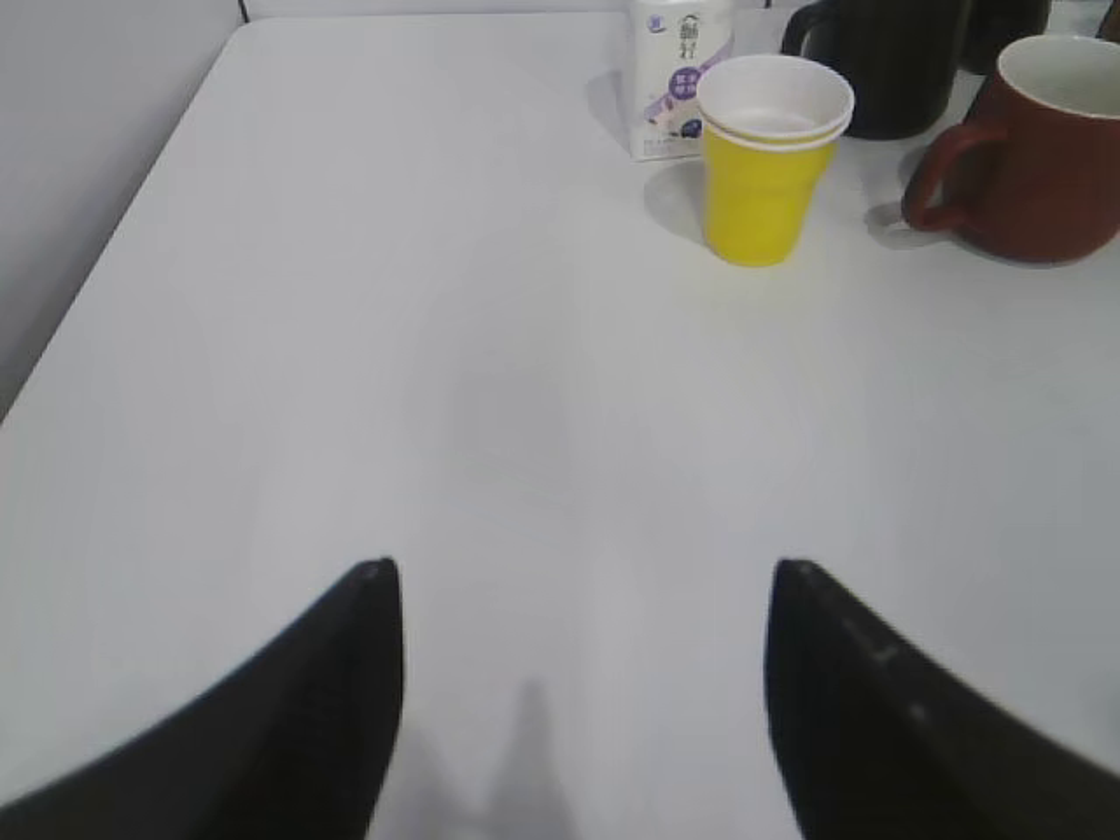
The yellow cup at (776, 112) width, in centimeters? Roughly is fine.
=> 6 centimeters or so.
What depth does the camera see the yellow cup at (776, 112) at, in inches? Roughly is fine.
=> 17 inches, roughly.
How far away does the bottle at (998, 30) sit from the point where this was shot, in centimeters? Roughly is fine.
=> That's 55 centimeters.
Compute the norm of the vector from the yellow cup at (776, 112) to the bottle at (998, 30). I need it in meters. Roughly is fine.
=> roughly 0.23 meters
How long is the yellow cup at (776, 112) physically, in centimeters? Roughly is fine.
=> around 10 centimeters
